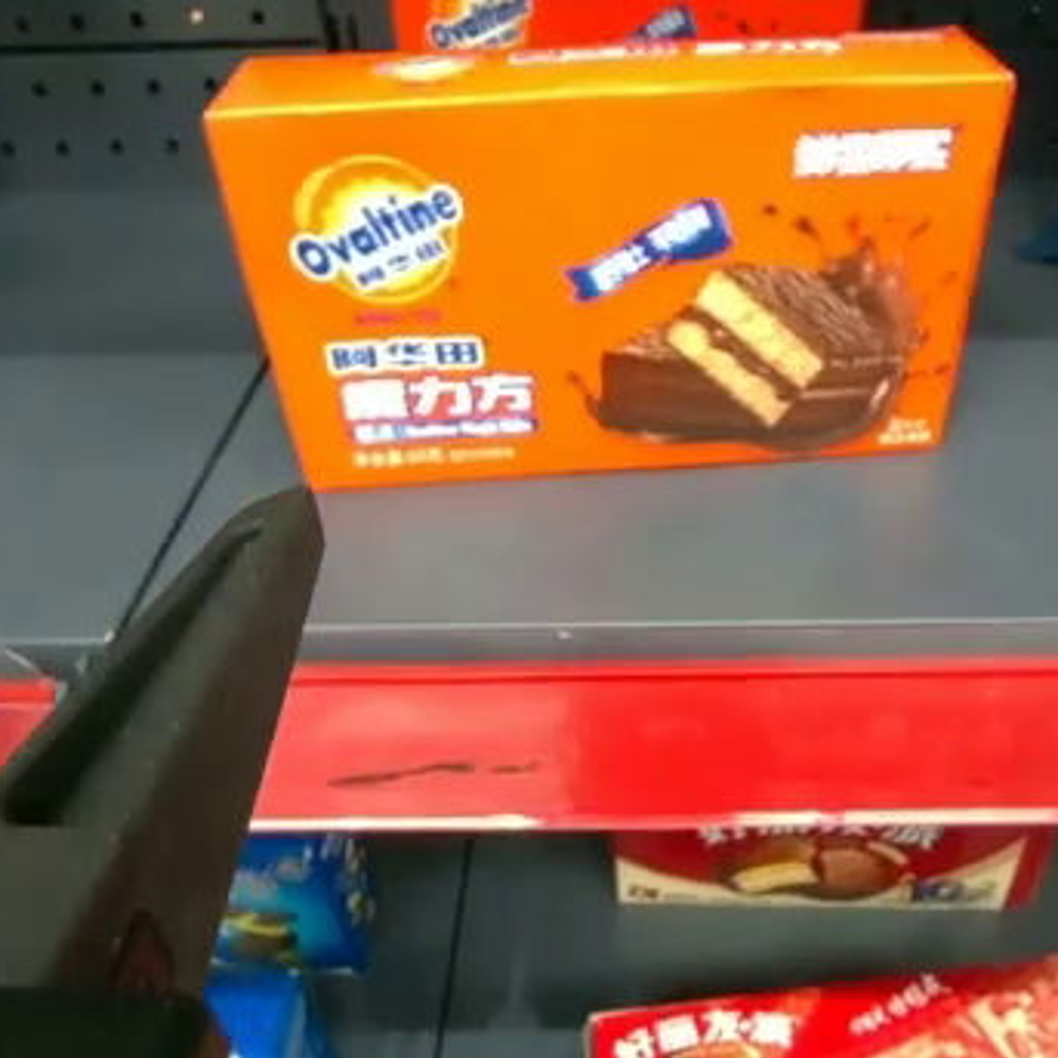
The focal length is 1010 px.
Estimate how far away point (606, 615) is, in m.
0.266
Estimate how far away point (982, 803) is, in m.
0.260
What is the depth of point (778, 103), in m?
0.249
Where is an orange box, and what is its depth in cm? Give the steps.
Location: (609, 251)
Edges: (245, 275), (978, 243)
Size in pixels = sqrt((978 - 245)**2 + (275 - 243)**2) = 734 px
Physical size ~ 19.8 cm
Depth = focal length * physical size / size in pixels = 1010 * 19.8 / 734 = 27.2 cm
